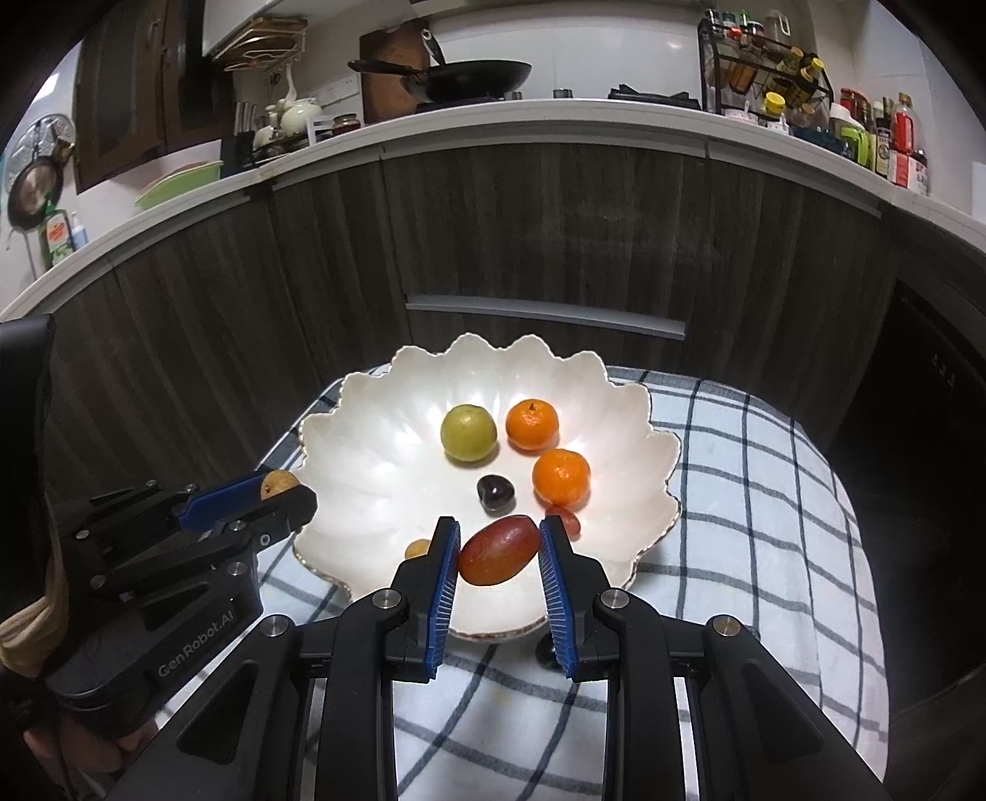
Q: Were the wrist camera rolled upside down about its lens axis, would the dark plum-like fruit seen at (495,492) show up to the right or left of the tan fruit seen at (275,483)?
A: Left.
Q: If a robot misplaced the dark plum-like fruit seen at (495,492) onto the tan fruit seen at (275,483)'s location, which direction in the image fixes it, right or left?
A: Right.
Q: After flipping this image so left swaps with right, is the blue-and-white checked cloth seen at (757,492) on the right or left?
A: Left.
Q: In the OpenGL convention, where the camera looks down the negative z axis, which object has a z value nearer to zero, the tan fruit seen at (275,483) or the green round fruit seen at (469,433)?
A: The tan fruit.
